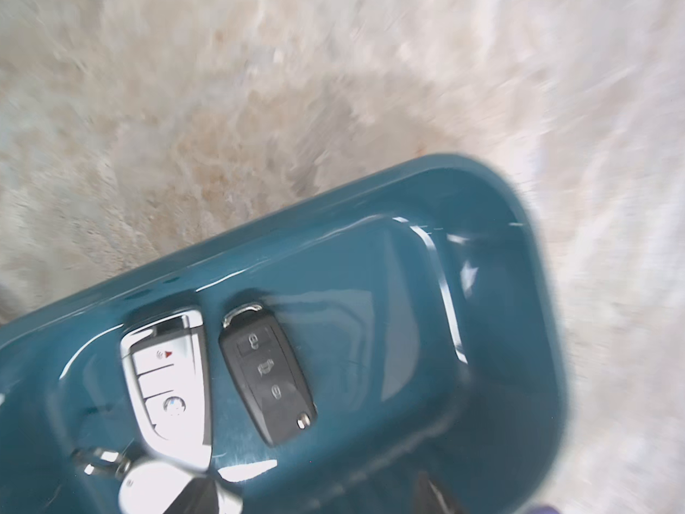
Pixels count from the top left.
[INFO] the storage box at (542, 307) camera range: 7 in
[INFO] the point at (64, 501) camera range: 6 in
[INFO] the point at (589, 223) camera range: 10 in
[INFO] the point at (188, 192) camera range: 7 in
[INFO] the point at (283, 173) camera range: 7 in
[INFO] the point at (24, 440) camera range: 6 in
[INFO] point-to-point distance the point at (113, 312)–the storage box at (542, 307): 8 in
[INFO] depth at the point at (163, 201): 7 in
